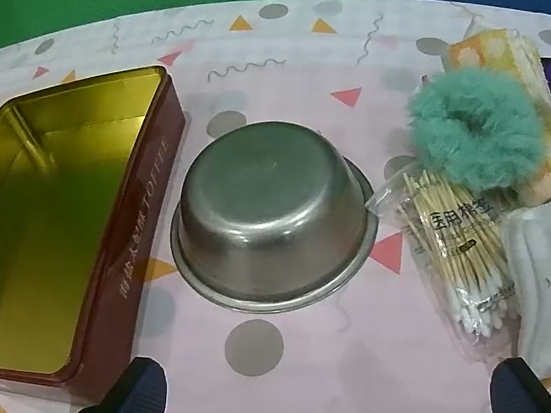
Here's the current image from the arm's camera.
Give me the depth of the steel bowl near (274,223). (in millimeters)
217 millimeters

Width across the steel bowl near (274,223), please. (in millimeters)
112 millimeters

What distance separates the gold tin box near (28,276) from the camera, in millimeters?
249 millimeters

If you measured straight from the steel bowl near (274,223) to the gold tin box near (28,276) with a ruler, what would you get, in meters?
0.187 meters

